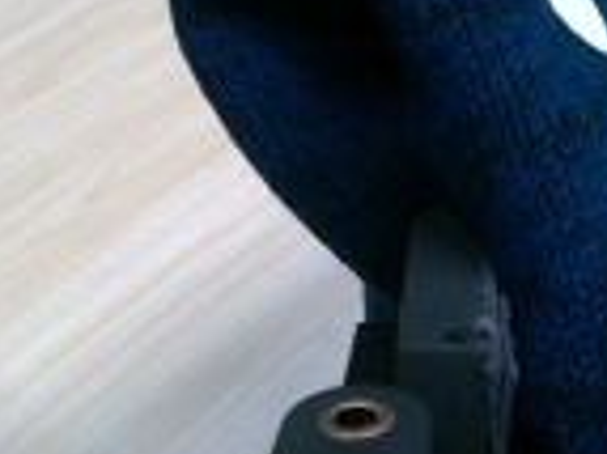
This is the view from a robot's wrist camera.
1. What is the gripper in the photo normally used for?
Grasping and holding objects
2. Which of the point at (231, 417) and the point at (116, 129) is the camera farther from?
The point at (116, 129)
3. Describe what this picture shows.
A black gripper is up against dark blue knit fabric, with a pale wood-grain surface on the left.
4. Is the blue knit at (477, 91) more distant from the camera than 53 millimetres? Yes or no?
Yes
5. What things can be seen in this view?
Dark blue fabric, black gripper, pale wood-grain surface
